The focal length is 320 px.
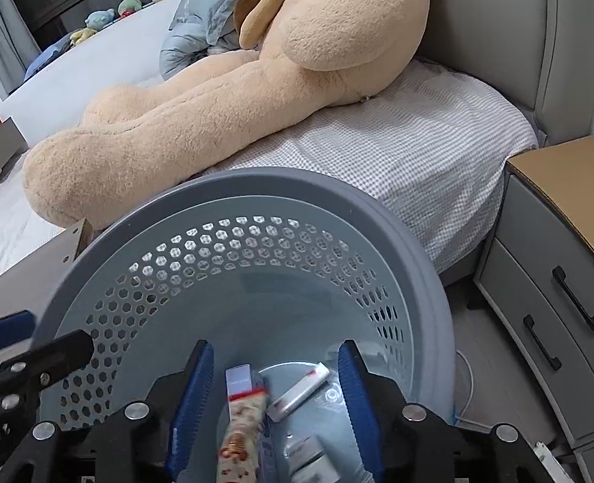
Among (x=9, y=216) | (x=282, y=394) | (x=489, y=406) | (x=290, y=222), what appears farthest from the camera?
(x=9, y=216)

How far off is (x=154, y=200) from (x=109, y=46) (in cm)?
166.6

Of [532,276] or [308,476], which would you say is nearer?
[308,476]

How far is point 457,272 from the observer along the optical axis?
2.100 ft

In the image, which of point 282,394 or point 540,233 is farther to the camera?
point 540,233

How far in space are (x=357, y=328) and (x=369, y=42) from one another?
14.50 inches

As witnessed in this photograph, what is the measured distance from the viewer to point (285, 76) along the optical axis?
1.540ft

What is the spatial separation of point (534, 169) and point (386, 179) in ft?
0.896

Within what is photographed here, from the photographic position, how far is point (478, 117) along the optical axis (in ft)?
1.556

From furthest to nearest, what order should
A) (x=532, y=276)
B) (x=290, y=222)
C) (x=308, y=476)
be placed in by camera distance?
(x=532, y=276) > (x=308, y=476) > (x=290, y=222)

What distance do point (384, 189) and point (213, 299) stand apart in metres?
0.272

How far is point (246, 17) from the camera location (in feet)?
1.907

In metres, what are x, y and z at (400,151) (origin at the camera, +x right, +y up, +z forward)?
(0.154, 0.134, 0.449)

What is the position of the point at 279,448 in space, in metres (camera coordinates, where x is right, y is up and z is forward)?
(-0.016, -0.221, 0.294)

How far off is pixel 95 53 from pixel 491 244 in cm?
187.4

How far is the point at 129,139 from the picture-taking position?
1.391ft

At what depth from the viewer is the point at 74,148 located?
1.190ft

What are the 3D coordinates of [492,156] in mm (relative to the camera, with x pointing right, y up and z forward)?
(320, 147, 445)

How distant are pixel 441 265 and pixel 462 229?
81 millimetres

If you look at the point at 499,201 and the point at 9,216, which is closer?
the point at 499,201

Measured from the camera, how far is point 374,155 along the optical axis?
1.479 ft

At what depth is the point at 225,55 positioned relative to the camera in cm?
67.8

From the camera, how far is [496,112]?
0.476 meters
